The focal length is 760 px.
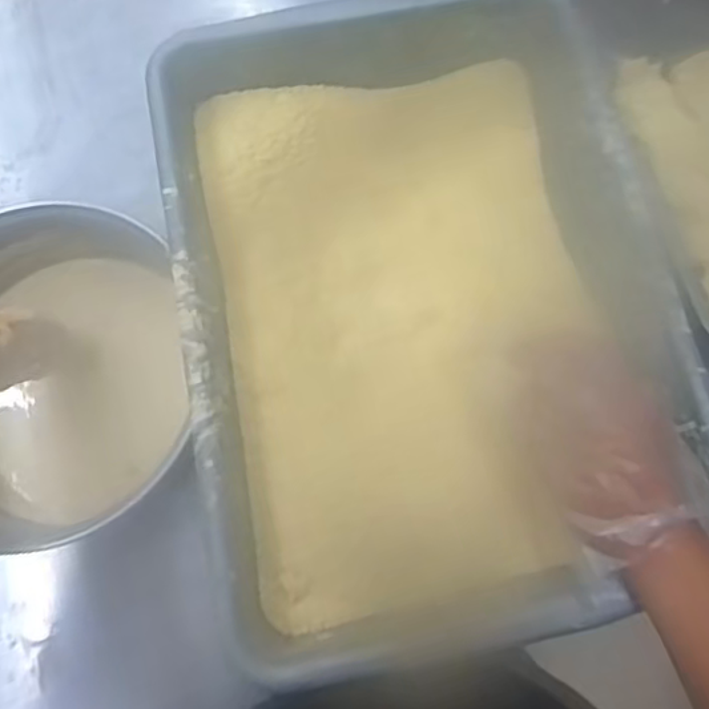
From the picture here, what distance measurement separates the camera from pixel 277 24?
1.874 ft

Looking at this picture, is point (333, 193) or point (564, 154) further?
point (333, 193)

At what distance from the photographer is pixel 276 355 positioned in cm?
57.7

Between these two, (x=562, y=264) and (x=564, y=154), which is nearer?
(x=564, y=154)

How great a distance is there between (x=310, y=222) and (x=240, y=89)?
128 mm

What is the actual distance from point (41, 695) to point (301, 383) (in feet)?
0.992

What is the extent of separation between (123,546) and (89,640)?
73 mm

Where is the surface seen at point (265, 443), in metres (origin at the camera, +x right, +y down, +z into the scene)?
(-0.062, 0.057, 0.559)

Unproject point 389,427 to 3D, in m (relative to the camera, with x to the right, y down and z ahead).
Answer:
(0.027, 0.049, 0.589)

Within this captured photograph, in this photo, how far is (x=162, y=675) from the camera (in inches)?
24.56

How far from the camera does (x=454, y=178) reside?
2.140 feet

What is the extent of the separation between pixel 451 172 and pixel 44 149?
1.255ft

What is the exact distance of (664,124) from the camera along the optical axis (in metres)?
0.650

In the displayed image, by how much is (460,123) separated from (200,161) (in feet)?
0.782

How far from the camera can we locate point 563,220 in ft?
1.979

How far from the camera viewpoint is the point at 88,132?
2.273ft

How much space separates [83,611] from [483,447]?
334 mm

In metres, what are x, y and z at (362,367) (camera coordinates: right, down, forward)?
(0.007, 0.005, 0.604)

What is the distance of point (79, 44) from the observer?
27.73 inches

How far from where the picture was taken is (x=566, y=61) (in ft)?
1.797
